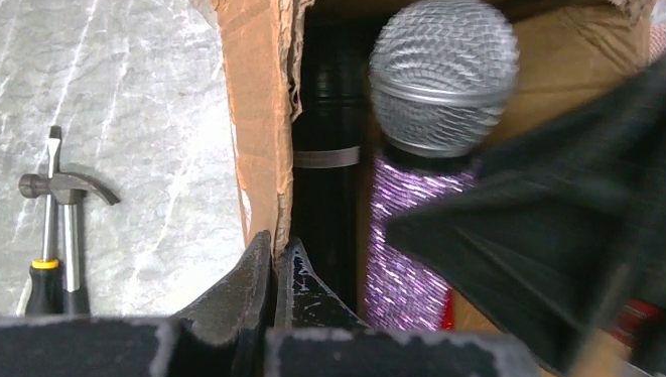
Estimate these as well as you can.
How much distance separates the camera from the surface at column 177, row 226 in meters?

~0.316 metres

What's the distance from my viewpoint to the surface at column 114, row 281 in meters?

~0.318 metres

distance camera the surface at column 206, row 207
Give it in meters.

~0.316 metres

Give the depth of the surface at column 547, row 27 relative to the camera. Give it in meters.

~0.205 metres

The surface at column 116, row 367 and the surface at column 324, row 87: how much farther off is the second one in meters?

~0.176 metres

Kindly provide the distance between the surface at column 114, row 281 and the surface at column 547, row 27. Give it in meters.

~0.321 metres

